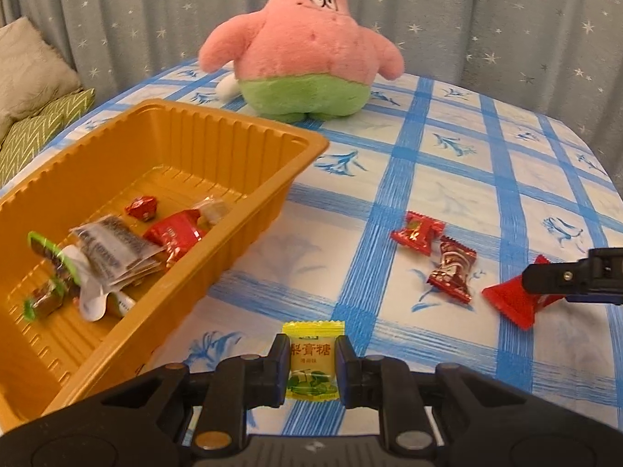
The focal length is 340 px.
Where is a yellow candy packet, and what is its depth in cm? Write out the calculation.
Position in the image: (311, 381)
Edges: (313, 321), (313, 401)
Apparent size = 401 - 321 = 80 px
Real size ~ 3.5 cm
Distance from the camera = focal length * real size / apparent size = 340 * 3.5 / 80 = 14.9 cm
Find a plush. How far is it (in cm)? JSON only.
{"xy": [301, 55], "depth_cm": 30.2}
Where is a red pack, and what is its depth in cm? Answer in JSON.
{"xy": [419, 232], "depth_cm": 24.7}
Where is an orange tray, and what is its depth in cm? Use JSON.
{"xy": [179, 153], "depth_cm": 30.6}
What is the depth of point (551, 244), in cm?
26.6
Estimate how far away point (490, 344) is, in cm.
20.2
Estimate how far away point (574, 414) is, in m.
0.056
